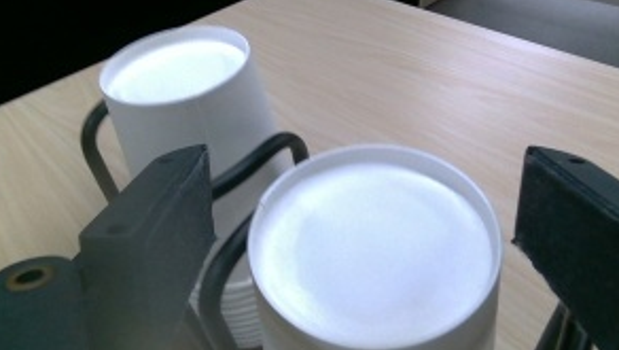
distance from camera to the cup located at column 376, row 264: 10.2 centimeters
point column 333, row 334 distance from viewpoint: 9.1 centimeters
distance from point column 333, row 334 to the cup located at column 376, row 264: 1.9 centimeters
